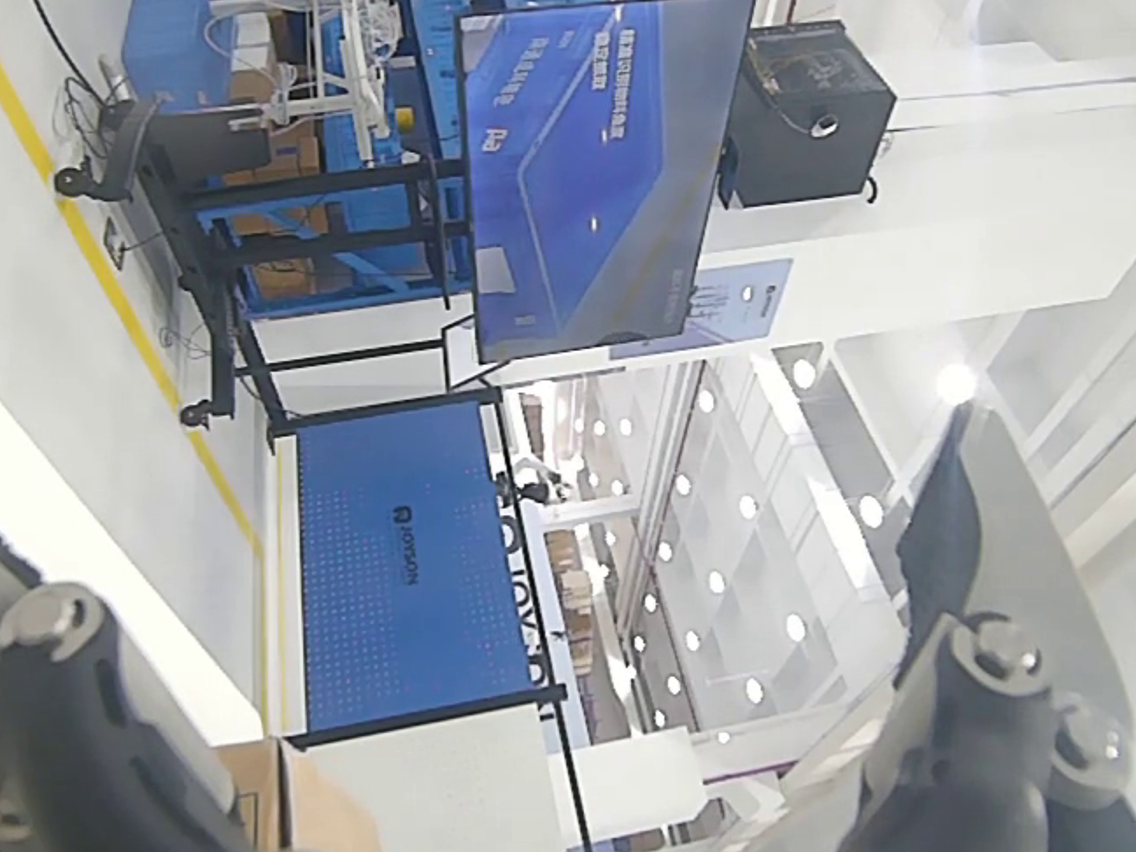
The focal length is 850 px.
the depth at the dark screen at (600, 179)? 2573 millimetres.
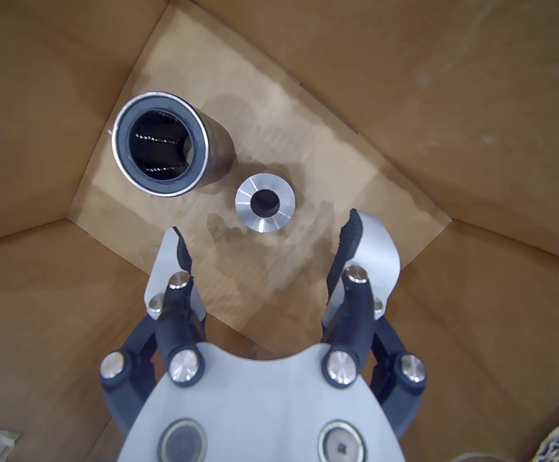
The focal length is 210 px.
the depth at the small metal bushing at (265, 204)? 135 millimetres.
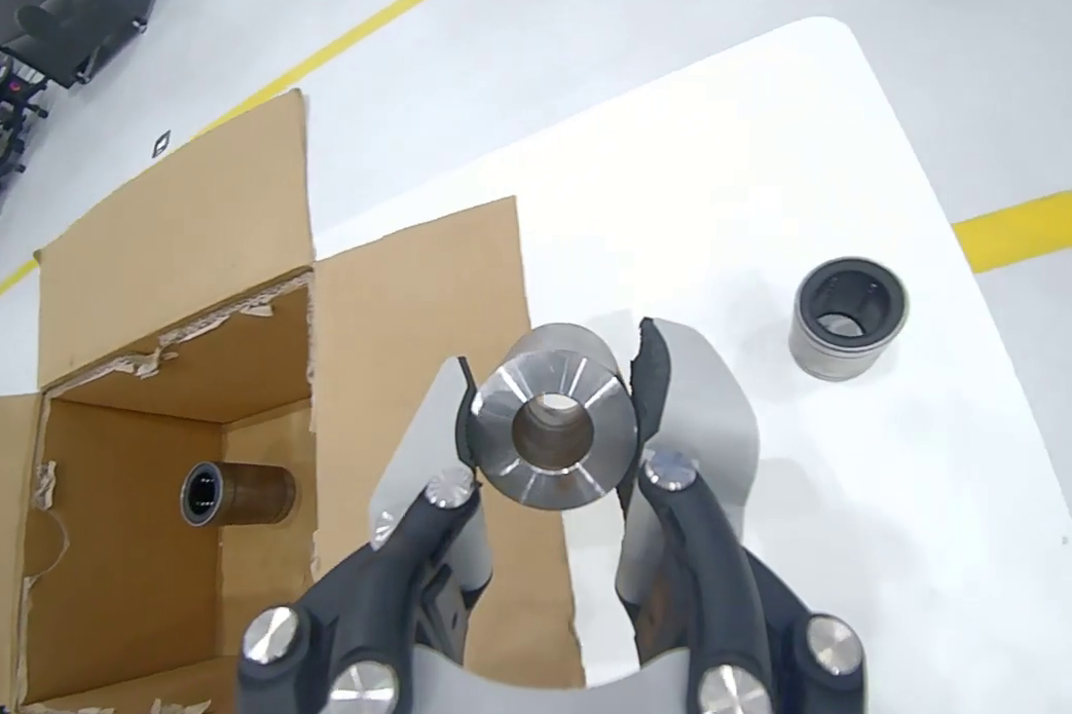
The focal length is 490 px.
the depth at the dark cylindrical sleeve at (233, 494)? 376 millimetres.
